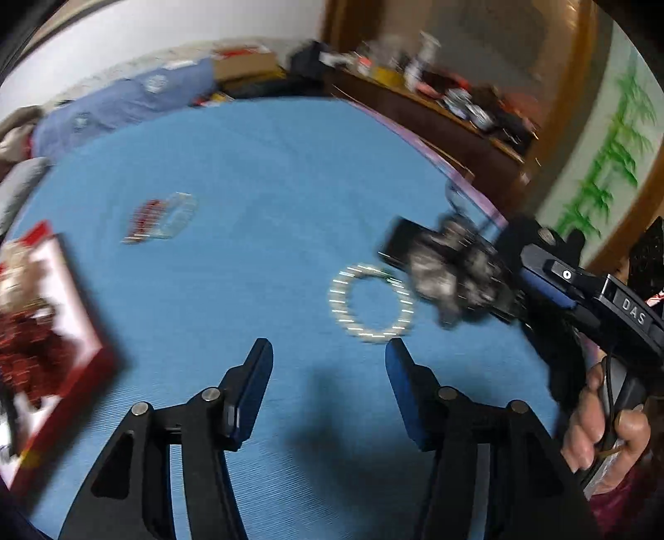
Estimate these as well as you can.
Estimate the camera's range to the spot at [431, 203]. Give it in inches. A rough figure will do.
approx. 14 inches
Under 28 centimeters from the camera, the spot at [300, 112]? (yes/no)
no
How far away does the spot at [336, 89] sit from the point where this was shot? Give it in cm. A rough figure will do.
approx. 102 centimeters
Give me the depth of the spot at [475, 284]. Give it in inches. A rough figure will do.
approx. 8 inches
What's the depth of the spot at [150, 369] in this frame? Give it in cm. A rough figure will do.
approx. 15 centimeters
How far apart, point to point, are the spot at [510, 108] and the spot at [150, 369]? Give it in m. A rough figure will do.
approx. 0.91 meters
